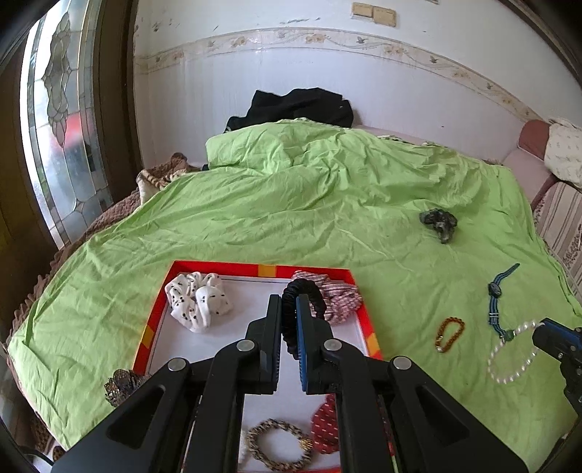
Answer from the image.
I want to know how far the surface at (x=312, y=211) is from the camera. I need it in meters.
0.498 metres.
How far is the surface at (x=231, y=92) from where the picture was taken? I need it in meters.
0.737 metres.
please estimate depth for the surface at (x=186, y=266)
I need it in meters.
0.300 metres.
